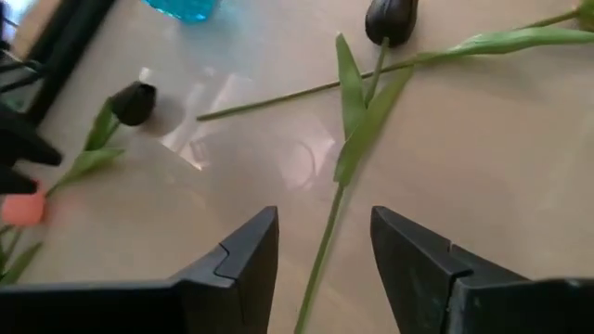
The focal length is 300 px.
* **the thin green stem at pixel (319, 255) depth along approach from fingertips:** 0.081 m
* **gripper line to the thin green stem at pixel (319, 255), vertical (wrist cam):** down: 0.077 m
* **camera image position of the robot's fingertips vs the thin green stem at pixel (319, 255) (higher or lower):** higher
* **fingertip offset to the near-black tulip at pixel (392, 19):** right: 0.050 m, up: 0.079 m and forward: 0.132 m
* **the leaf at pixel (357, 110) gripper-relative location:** right: 0.027 m, up: 0.019 m and forward: 0.114 m
